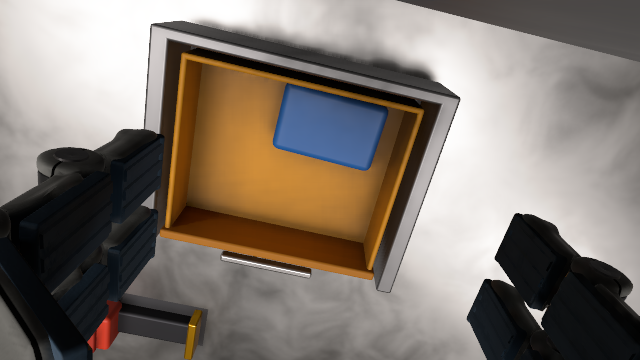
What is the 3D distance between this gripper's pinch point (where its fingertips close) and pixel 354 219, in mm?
196

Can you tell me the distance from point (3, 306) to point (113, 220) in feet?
0.189

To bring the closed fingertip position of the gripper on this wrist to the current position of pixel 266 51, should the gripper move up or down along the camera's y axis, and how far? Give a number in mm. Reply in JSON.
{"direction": "up", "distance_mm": 97}

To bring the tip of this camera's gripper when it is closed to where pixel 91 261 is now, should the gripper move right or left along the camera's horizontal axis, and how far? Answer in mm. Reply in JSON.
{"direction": "left", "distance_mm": 66}

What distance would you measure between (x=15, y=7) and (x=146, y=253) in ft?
0.873

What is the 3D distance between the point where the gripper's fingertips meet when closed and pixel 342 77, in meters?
0.138

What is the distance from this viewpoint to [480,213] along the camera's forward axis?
353mm

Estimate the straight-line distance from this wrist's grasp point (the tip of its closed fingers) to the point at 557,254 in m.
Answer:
0.071

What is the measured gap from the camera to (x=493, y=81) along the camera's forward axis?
12.23 inches

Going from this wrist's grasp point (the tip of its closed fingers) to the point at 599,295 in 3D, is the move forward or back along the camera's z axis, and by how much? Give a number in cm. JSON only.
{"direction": "back", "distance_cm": 4.5}

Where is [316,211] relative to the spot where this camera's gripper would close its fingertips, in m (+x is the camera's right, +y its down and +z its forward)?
(-0.006, 0.007, 0.192)

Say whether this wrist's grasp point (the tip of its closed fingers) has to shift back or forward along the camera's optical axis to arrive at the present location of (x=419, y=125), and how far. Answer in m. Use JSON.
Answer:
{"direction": "forward", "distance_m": 0.124}

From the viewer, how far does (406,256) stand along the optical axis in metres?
0.372

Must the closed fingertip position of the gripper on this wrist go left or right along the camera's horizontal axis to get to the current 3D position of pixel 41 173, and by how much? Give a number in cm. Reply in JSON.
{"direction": "left", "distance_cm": 7.1}

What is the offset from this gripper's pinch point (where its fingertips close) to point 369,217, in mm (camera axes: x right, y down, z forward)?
(37, 12, 193)

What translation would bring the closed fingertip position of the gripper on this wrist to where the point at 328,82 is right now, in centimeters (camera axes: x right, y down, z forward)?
(0.3, -8.4, 12.9)

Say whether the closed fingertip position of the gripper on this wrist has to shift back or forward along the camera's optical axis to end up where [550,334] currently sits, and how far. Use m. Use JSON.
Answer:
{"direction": "back", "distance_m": 0.034}

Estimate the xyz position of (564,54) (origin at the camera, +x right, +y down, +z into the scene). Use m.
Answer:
(0.177, -0.091, 0.302)

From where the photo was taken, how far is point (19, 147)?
340mm
